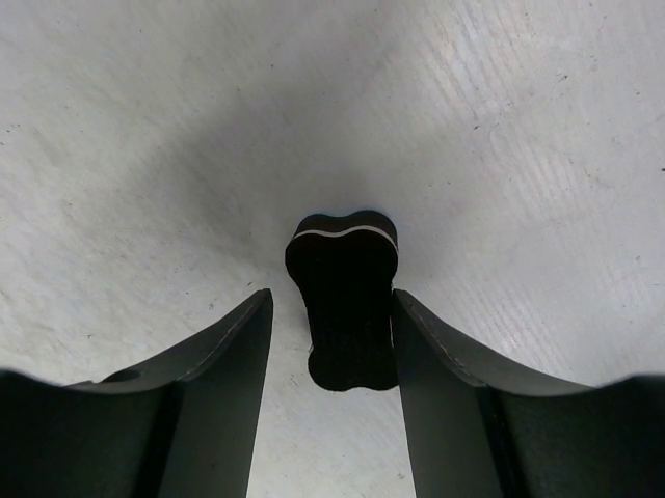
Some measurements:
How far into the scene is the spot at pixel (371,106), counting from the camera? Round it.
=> 14 centimetres
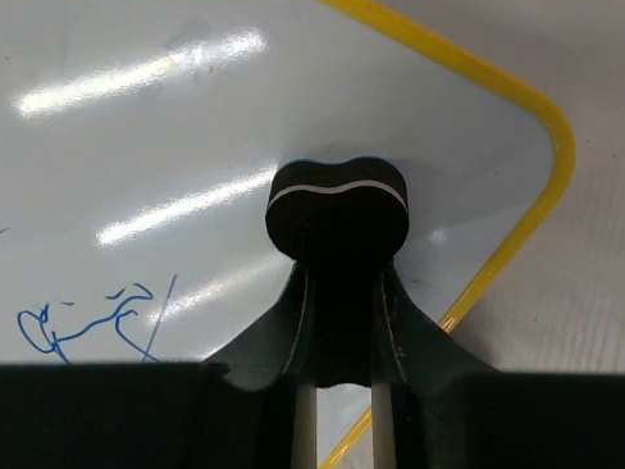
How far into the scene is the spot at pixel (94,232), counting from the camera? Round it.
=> 18 centimetres
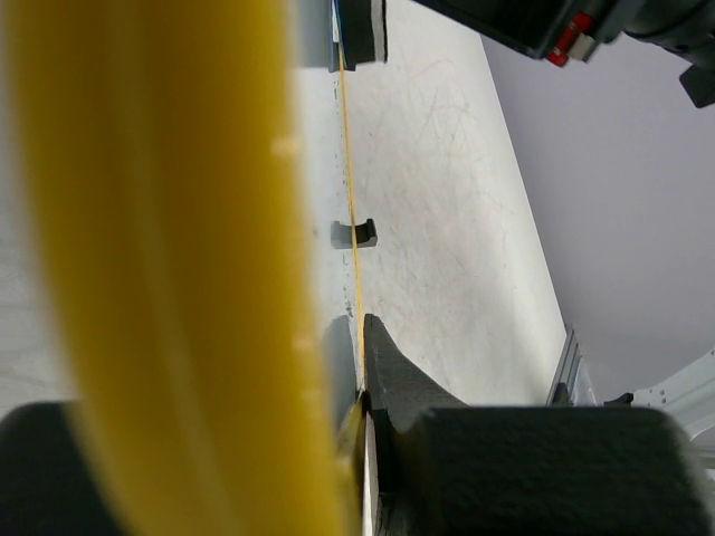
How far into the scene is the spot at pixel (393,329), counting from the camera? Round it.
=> 35 centimetres
